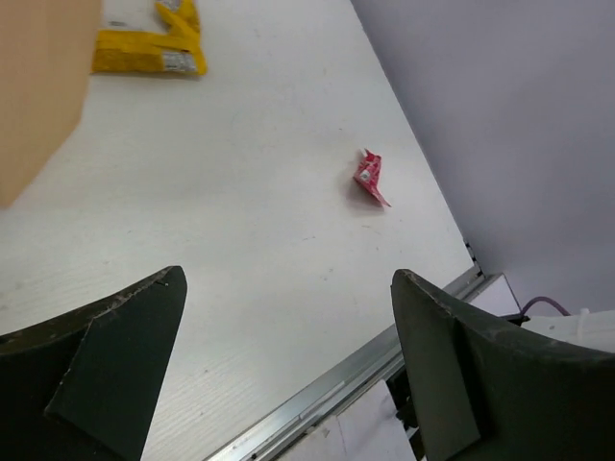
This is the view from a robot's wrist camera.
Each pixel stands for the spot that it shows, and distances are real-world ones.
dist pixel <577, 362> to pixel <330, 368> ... 421mm
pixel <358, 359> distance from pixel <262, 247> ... 189mm
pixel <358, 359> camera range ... 477mm
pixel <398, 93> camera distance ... 770mm
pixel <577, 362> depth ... 50mm
